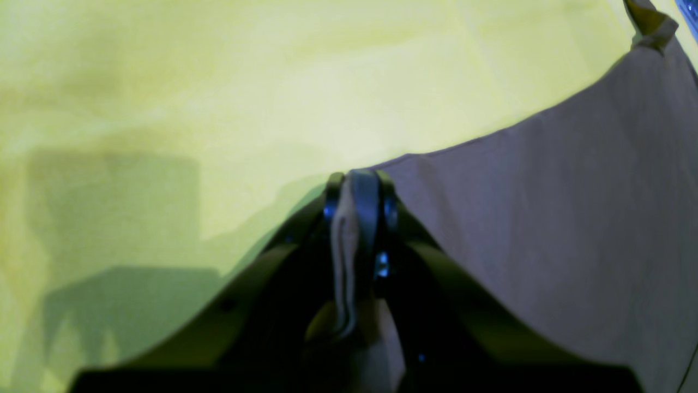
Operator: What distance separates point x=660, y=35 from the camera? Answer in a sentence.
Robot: Point x=660, y=35 is at a depth of 9.6 in.
